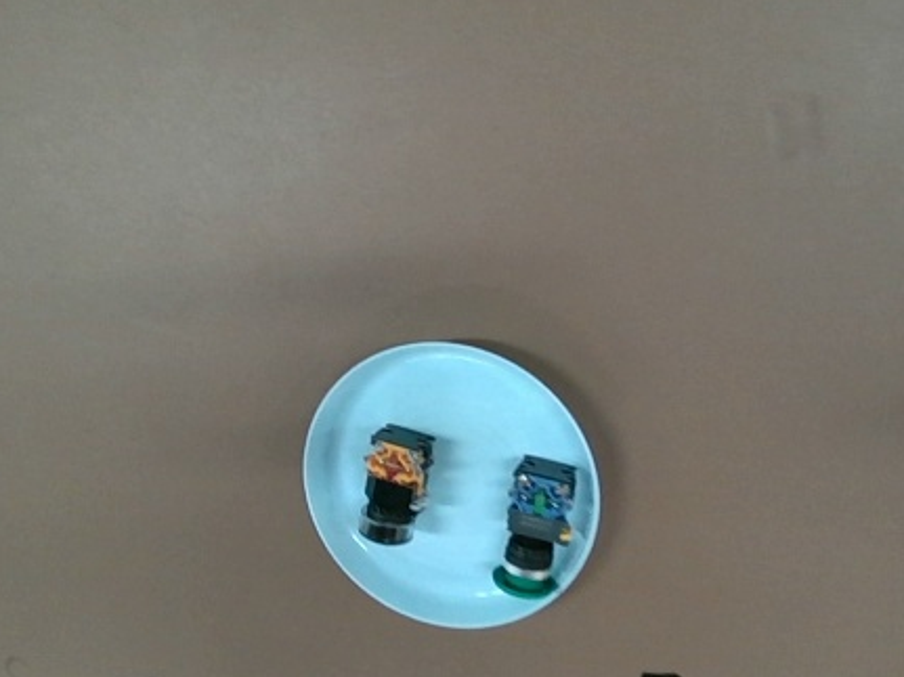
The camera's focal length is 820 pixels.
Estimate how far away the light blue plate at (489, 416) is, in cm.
51.5
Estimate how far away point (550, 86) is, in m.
0.433
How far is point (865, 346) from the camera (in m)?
0.426
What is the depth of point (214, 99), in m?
0.486
